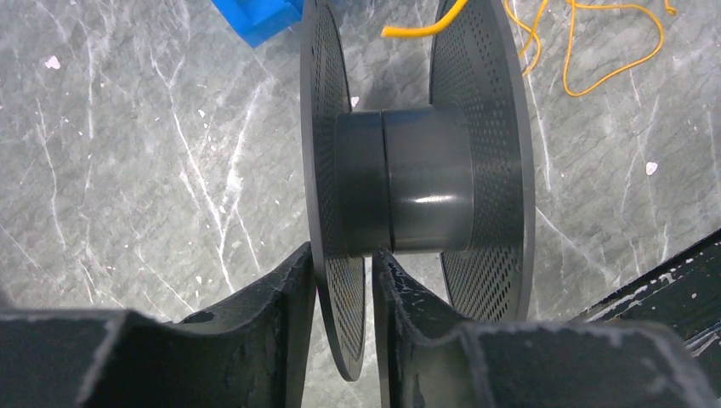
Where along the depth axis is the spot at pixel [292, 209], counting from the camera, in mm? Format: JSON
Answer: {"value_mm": 312}
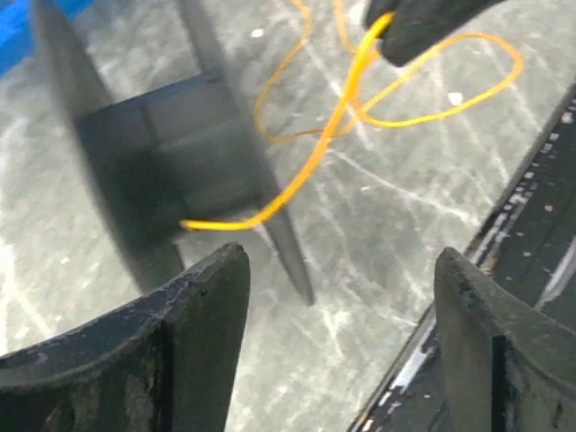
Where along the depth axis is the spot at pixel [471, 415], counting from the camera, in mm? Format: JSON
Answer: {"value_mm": 96}
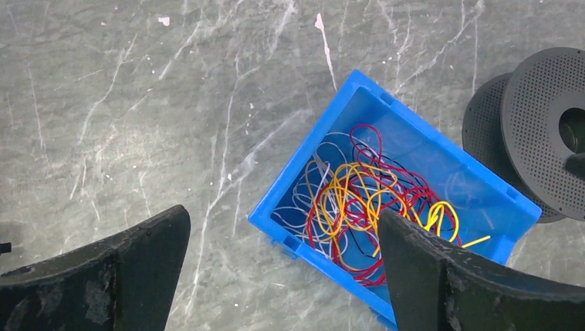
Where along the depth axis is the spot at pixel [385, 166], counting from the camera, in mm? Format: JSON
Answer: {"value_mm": 340}
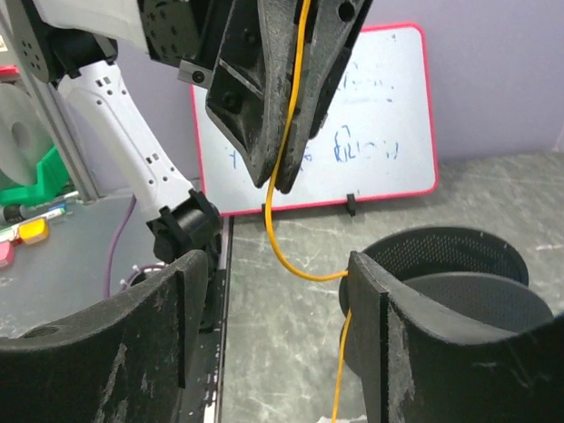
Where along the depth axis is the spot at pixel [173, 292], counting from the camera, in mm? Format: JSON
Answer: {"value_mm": 110}
